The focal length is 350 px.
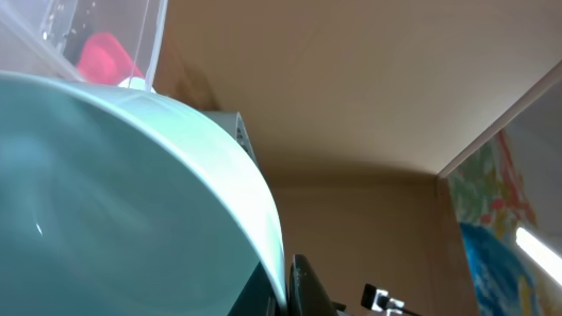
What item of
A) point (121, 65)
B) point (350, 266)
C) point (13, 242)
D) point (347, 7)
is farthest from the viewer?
point (350, 266)

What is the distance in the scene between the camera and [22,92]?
0.346 ft

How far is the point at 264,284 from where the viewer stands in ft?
0.244

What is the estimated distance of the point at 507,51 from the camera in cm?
64.4

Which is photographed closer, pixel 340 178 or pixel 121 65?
pixel 121 65

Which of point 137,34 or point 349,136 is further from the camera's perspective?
point 349,136

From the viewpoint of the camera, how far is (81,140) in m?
0.123

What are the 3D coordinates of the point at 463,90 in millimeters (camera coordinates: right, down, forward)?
(410, -151, 761)

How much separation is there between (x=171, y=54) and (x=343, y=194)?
85.0 cm

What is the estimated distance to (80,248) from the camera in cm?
13.6

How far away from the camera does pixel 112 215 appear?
0.138 metres

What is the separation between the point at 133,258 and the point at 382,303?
22.22 inches

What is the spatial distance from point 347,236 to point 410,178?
1.013 ft

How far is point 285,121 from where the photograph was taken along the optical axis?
2.919 feet

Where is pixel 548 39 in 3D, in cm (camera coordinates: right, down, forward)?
(49.1, -21.7, 61.3)

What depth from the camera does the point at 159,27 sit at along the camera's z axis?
29.6cm

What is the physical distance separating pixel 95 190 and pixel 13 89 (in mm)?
46

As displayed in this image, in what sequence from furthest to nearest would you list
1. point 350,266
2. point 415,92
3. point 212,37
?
point 350,266 → point 415,92 → point 212,37

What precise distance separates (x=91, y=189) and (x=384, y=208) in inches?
47.22

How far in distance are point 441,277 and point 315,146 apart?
1.990 ft

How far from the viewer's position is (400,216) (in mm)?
1216

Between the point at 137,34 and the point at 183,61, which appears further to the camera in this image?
the point at 183,61

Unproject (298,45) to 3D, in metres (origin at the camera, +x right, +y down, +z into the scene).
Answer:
(0.033, -0.211, 0.640)
